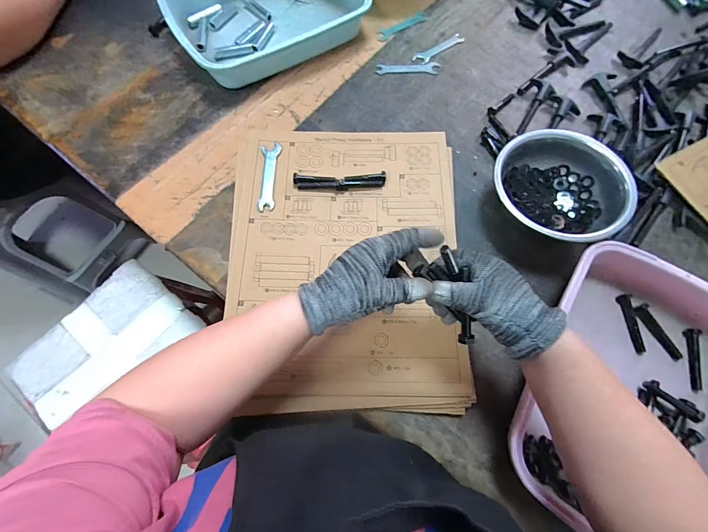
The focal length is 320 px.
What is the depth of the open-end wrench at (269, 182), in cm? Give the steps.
Edge pixels: (274, 142), (270, 211)
Actual size parallel to the image plane ≈ 10.0 cm
Size in the image = sqrt((274 - 270)^2 + (211 - 142)^2) = 69 px
Depth = focal length * actual size / size in the image = 320 * 10.0 / 69 = 46.4 cm
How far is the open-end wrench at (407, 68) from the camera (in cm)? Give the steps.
Edge pixels: (376, 68), (440, 68)
Actual size parallel to the image plane ≈ 11.2 cm
Size in the image = 440 - 376 = 64 px
Depth = focal length * actual size / size in the image = 320 * 11.2 / 64 = 56.0 cm
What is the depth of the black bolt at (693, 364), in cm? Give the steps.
Edge pixels: (691, 328), (700, 391)
Actual size parallel to the image plane ≈ 8.0 cm
Size in the image = sqrt((700 - 691)^2 + (391 - 328)^2) = 64 px
Depth = focal length * actual size / size in the image = 320 * 8.0 / 64 = 40.0 cm
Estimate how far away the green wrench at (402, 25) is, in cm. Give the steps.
Edge pixels: (379, 38), (424, 15)
Actual size parallel to the image plane ≈ 9.5 cm
Size in the image = sqrt((424 - 379)^2 + (38 - 15)^2) = 51 px
Depth = focal length * actual size / size in the image = 320 * 9.5 / 51 = 59.6 cm
